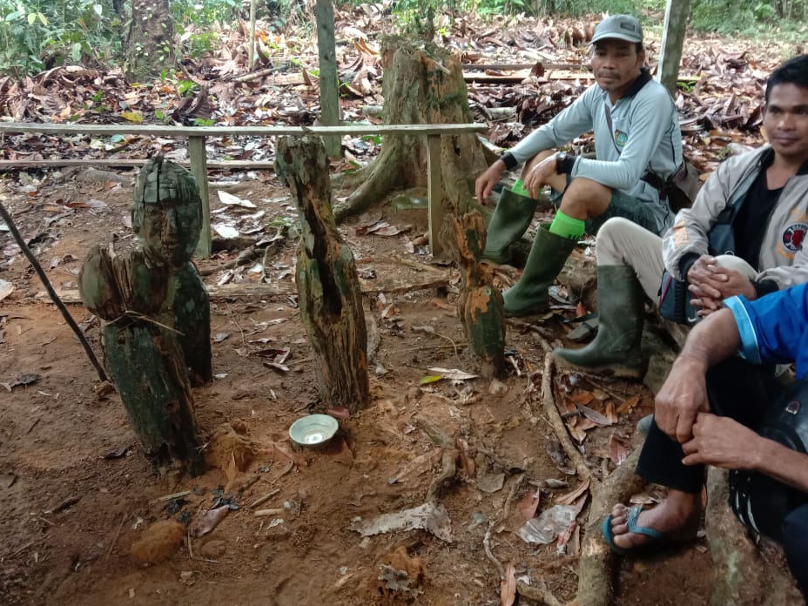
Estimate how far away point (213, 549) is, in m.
2.316
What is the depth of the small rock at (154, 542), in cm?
231.3
